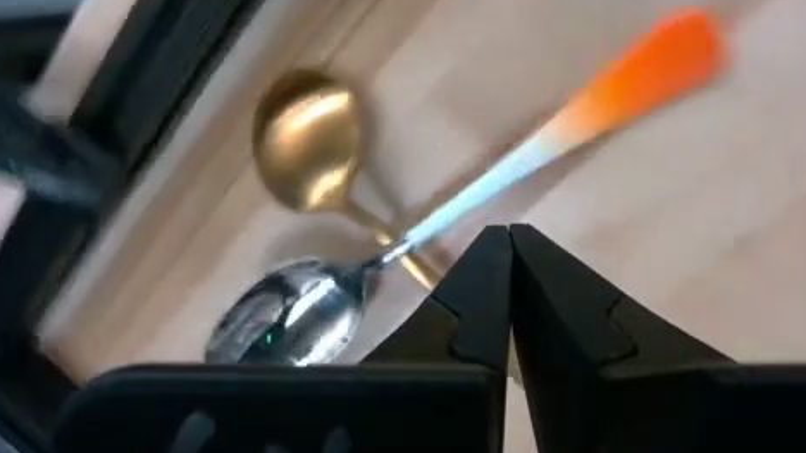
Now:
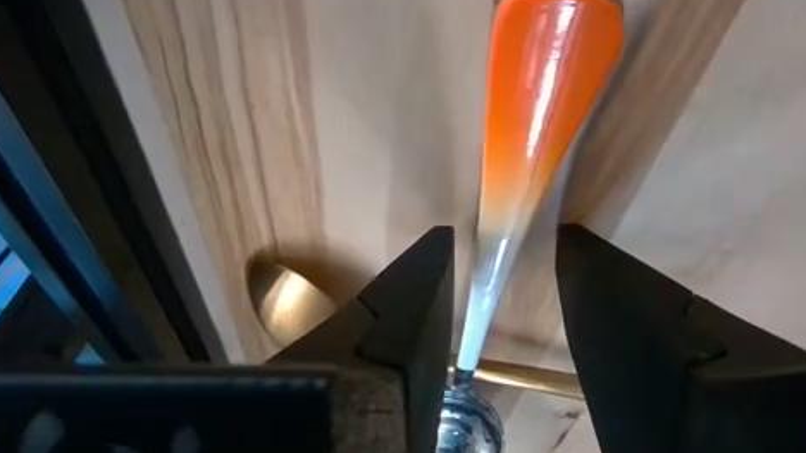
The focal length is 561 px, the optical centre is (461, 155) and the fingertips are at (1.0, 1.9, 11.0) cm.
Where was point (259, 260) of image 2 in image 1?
[301, 76]
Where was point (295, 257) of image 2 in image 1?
[340, 77]
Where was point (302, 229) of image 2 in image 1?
[358, 65]
